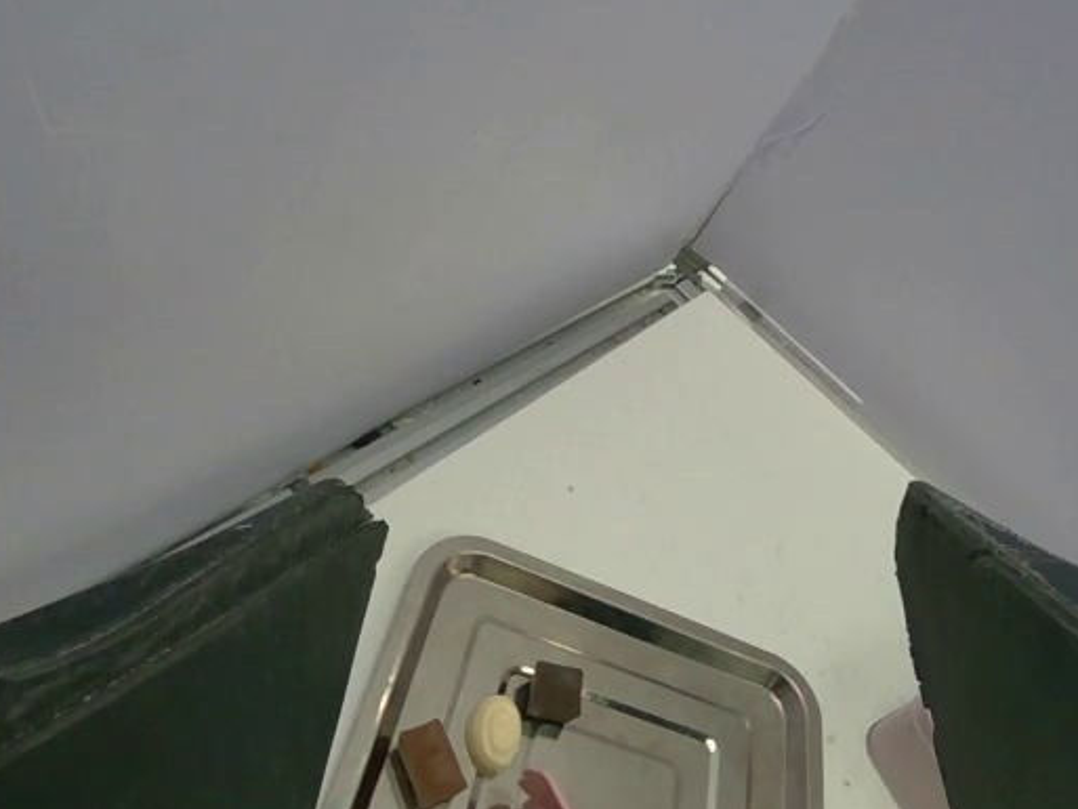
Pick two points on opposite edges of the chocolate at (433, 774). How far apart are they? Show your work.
Real span ≈ 3.5 cm
Edges: (416, 728), (443, 801)
Span in the image = √((443 − 416)² + (801 − 728)²) = 78 px
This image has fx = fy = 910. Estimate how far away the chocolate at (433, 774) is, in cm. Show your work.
Distance = focal length × real span ÷ span in the image = 910 × 3.5 ÷ 78 = 40.8 cm
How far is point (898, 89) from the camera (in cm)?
69.7
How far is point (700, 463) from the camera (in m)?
0.666
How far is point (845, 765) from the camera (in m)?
0.548
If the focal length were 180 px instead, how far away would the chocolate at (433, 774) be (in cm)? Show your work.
Distance = focal length × real span ÷ span in the image = 180 × 3.5 ÷ 78 = 8.1 cm
